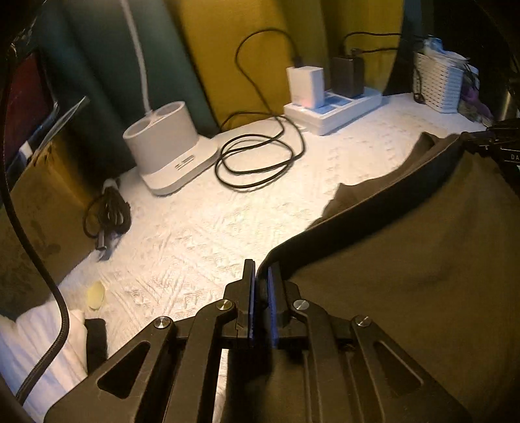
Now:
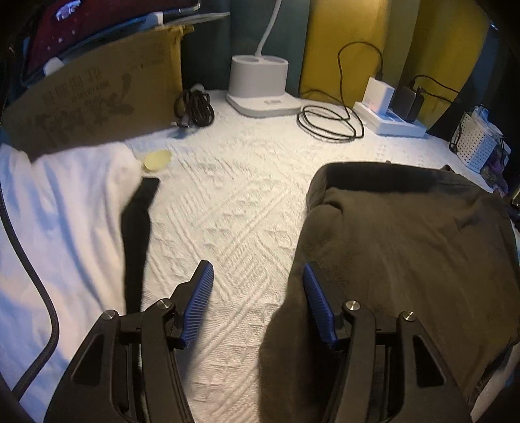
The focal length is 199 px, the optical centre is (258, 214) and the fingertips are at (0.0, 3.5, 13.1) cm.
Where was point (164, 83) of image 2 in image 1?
[66, 211]
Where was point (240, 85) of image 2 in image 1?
[143, 160]
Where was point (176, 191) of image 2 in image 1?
[119, 328]
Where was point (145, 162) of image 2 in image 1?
[88, 302]
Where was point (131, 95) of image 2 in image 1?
[48, 234]
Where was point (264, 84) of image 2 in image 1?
[168, 145]
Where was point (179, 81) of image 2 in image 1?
[76, 201]
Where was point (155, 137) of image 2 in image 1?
[90, 263]
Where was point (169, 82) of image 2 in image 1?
[69, 207]
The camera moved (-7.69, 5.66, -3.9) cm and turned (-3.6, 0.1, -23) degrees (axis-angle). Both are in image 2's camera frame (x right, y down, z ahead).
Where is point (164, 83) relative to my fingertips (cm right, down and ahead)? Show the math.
Same point in image 1: (66, 211)
Lens distortion: too large to triangulate
Estimated depth ≈ 16.6 cm
Right of the camera ≈ -10.3 cm
Down from the camera ≈ -14.4 cm
Offset = (right, down, depth) - fingertips = (-10.3, -14.4, 16.6) - (0.0, 3.5, 13.1) = (-10.3, -17.9, 3.5) cm
Between the fingers? no
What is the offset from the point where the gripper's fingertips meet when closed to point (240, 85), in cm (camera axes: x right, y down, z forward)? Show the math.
Same point in image 1: (143, 160)
Lens distortion: too large to triangulate
Estimated depth ≈ 24.4 cm
Right of the camera ≈ -2.6 cm
Down from the camera ≈ -18.7 cm
Offset = (right, down, depth) - fingertips = (-2.6, -18.7, 24.4) - (0.0, 3.5, 13.1) = (-2.6, -22.2, 11.3) cm
Between the fingers? no
